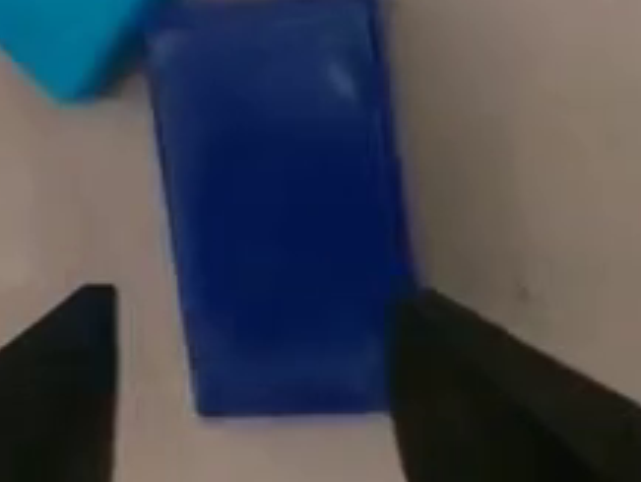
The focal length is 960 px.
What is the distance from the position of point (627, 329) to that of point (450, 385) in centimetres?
6.7

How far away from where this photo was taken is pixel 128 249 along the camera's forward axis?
0.160 meters

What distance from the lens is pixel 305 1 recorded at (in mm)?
122

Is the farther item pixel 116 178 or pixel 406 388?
pixel 116 178

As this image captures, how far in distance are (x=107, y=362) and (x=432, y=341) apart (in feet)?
0.099

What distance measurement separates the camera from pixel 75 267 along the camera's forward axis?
0.162 metres

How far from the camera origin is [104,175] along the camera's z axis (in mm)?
158

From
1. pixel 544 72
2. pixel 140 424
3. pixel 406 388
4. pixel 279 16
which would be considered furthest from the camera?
pixel 140 424

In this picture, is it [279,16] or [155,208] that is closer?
[279,16]

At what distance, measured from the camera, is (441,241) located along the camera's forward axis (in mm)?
150

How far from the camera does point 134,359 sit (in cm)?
16.3

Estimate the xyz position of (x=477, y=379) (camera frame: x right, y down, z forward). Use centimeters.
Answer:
(1.3, 1.1, 8.3)

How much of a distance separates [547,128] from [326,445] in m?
0.060

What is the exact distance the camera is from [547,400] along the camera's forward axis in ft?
0.262

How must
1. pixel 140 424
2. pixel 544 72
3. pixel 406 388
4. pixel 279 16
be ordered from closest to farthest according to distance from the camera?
pixel 406 388 → pixel 279 16 → pixel 544 72 → pixel 140 424

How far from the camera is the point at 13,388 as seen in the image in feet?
0.249

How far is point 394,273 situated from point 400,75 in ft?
0.117

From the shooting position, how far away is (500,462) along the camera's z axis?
8.0 cm

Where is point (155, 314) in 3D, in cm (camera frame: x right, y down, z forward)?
(-2.8, 1.2, 16.1)

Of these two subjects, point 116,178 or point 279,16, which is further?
point 116,178

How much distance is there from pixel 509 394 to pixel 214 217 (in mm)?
58

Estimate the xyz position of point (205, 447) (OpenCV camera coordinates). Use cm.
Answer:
(-2.0, 3.5, 16.3)

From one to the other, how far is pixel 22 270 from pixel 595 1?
0.335 ft
